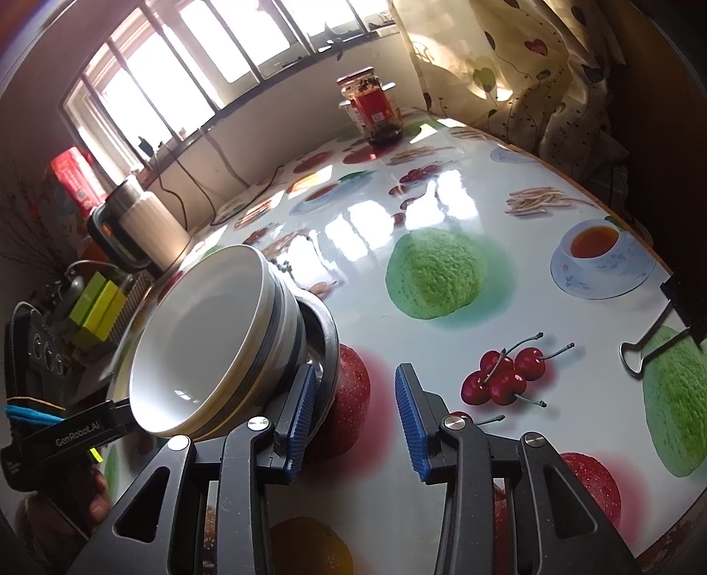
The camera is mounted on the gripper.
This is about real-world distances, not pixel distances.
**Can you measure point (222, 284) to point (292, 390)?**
~90 mm

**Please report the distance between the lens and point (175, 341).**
That's 145 mm.

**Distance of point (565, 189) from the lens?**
Roughly 169 mm.

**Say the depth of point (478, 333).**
About 143 mm from the camera.

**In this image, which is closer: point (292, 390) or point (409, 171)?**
Point (292, 390) is nearer the lens.

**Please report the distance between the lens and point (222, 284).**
The camera is 149 mm from point (222, 284).

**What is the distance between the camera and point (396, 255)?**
Roughly 213 mm.

